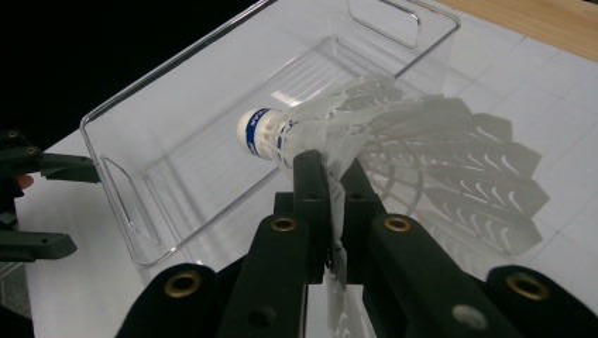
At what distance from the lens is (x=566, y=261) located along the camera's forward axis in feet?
0.614

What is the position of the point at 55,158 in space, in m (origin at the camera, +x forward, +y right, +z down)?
(0.227, -0.181, -0.008)

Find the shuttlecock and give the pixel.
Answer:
(367,133)

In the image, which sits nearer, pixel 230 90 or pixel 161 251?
pixel 161 251

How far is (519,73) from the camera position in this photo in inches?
10.44

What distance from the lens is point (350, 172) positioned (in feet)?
0.321

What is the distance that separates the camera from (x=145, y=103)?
1.195 feet

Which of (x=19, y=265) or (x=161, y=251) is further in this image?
(x=19, y=265)

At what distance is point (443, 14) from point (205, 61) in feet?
0.897

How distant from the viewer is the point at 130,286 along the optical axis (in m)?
0.248

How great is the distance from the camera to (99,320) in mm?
239

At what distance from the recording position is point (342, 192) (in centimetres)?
8.5

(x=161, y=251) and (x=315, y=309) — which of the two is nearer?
(x=315, y=309)

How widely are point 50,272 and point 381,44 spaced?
386mm

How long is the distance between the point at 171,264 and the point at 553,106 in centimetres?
33.1

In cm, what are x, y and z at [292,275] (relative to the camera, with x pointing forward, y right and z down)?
(5.7, -0.1, 2.0)

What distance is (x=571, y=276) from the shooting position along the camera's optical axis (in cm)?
18.3

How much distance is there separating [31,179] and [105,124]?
0.426ft
